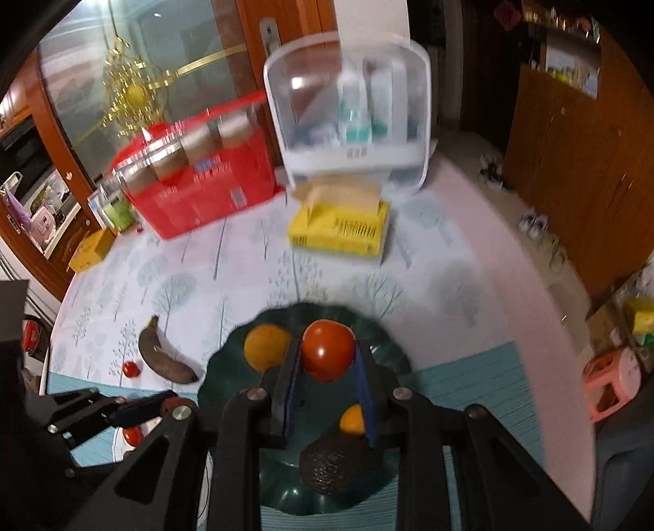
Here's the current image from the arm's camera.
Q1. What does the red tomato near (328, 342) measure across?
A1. 2.3 cm.

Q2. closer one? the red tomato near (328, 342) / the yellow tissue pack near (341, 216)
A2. The red tomato.

